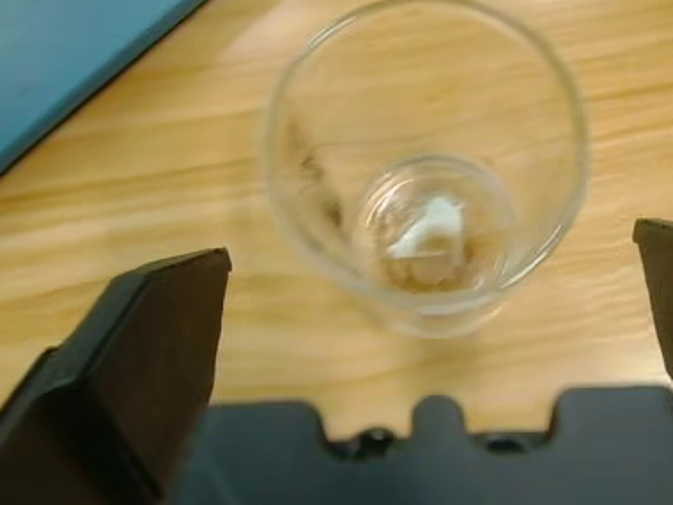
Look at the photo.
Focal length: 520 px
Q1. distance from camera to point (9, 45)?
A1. 9.8 inches

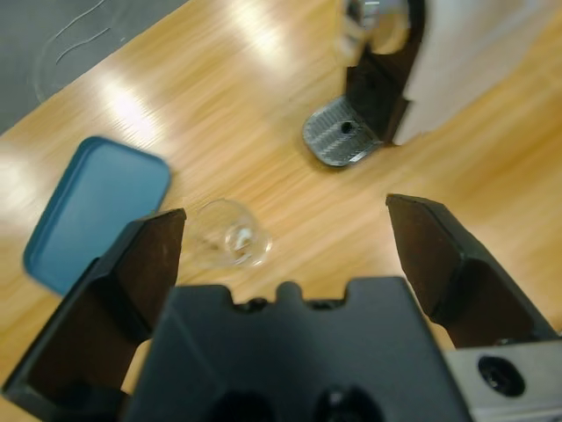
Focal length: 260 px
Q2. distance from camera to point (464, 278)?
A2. 2.9 inches

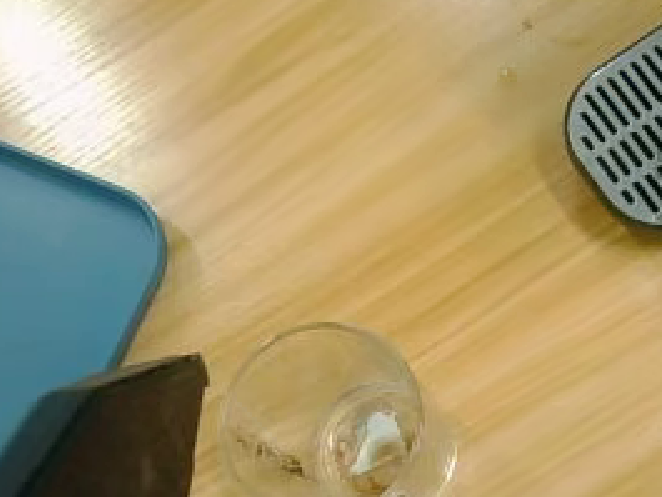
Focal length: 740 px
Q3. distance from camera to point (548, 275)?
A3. 13.0 inches

